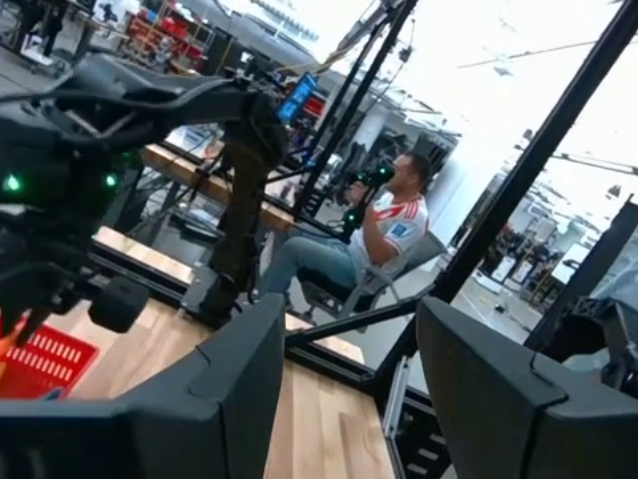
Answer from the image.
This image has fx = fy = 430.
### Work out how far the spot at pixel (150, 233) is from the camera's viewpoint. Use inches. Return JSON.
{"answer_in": 97.4}

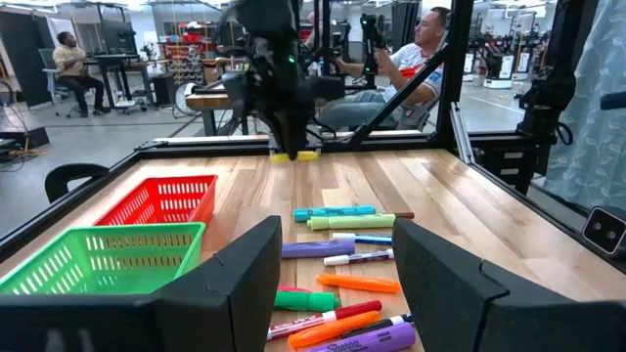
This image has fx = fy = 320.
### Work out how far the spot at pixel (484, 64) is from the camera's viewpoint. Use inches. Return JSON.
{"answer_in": 164.9}

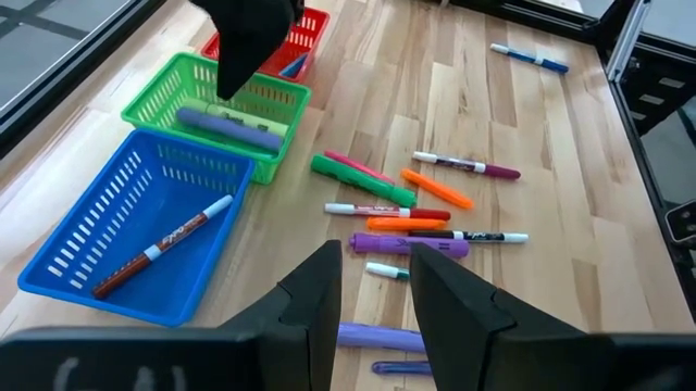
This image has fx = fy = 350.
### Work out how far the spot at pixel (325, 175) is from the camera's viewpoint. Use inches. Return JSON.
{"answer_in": 15.6}

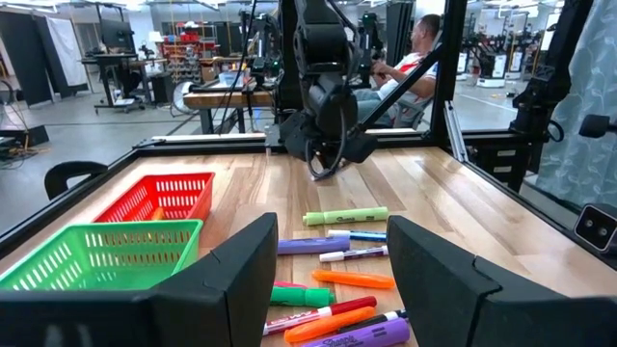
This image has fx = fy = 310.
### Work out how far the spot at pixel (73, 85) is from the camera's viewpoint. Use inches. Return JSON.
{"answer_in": 182.7}

